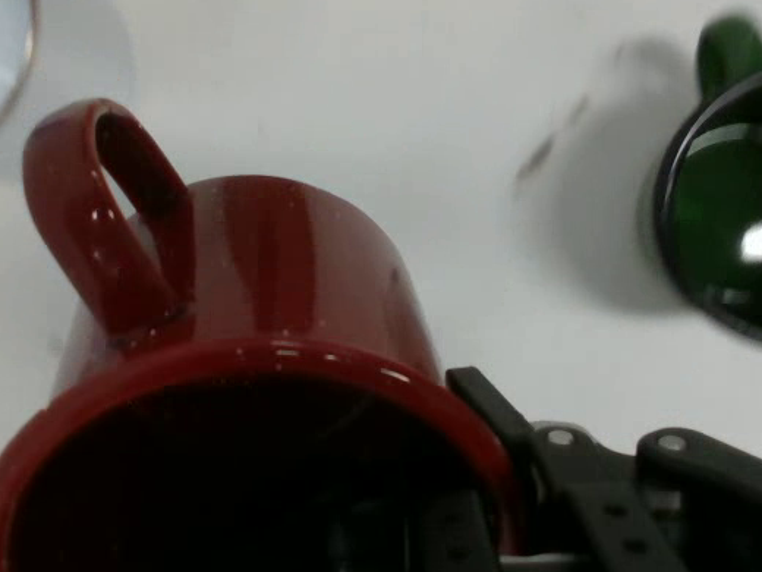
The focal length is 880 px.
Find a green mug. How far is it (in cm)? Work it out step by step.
Location: (721, 229)
Edges: (712, 21), (712, 317)
Size in pixels = 317 - 21 = 296 px
Actual size ≈ 11.2 cm
Depth = focal length · actual size / size in pixels = 880 · 11.2 / 296 = 33.3 cm
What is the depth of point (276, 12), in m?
0.38
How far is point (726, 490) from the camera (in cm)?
13.7
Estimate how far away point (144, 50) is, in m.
0.38
